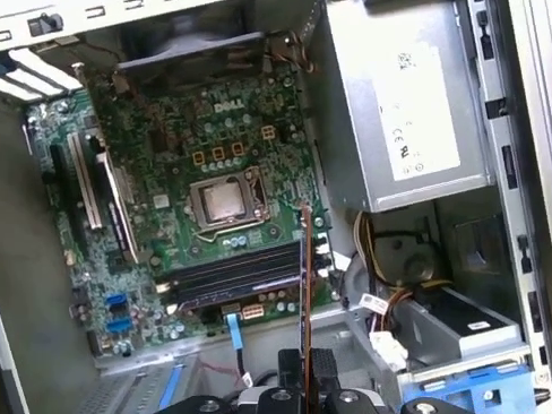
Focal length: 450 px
distance camera the surface at (x=483, y=68)
Answer in m. Just the number.
0.268
Could you estimate how far the surface at (x=236, y=367) is from the camera (m)? Just the number.
0.435
Distance of the surface at (x=281, y=321) from the lens (m)? Just the number.
0.434
Give the 3D distance separating the surface at (x=236, y=367) and the surface at (x=281, y=321). Answer in m. Just the number.
0.064
Which is further off, the surface at (x=542, y=408) or the surface at (x=94, y=166)?
surface at (x=94, y=166)
Give me the depth of the surface at (x=550, y=301). Answer in m. Just the number.
0.273
